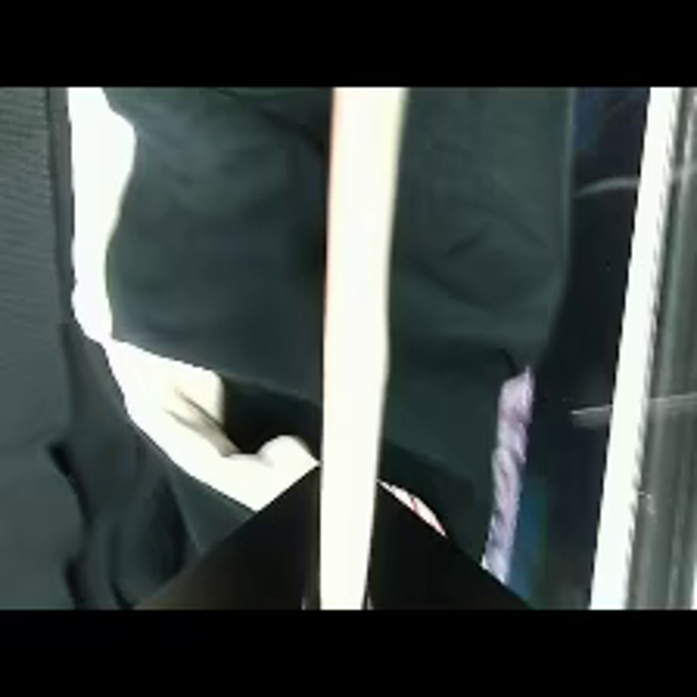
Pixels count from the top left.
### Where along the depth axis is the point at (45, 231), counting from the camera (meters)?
0.276 meters.

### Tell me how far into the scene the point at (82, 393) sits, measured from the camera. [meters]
0.278 meters.

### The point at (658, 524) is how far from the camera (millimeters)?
349 millimeters.

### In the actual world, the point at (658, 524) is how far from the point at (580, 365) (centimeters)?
8.2 centimeters.

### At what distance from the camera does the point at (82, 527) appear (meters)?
0.280 meters.

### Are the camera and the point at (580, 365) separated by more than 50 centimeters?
No.

